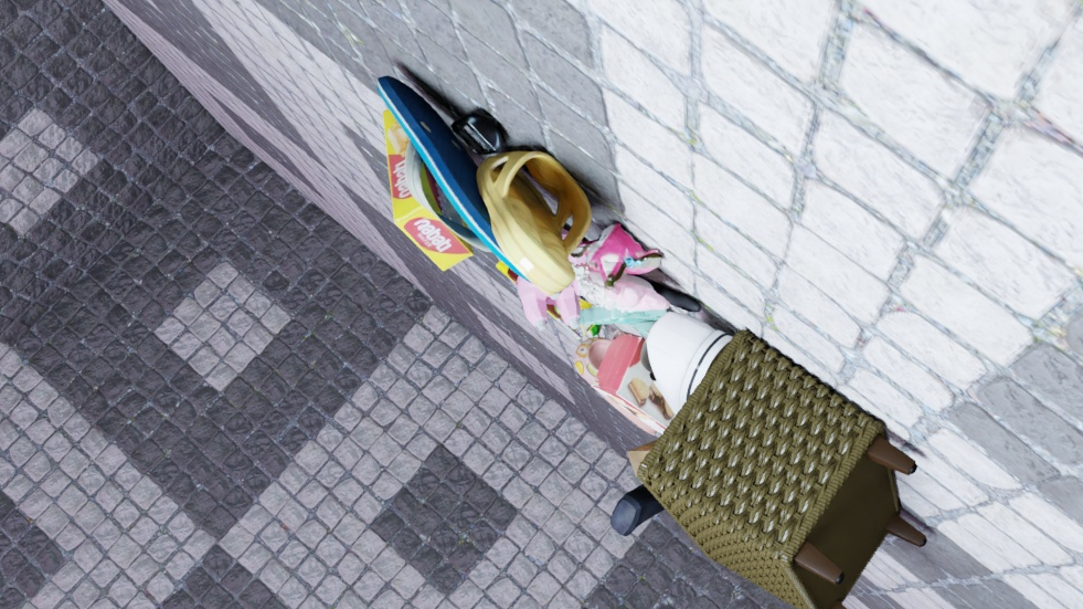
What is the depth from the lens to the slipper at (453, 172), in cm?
102.3
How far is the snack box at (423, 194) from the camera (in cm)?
112.6
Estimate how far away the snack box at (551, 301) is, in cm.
133.7
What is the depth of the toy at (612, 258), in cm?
98.8
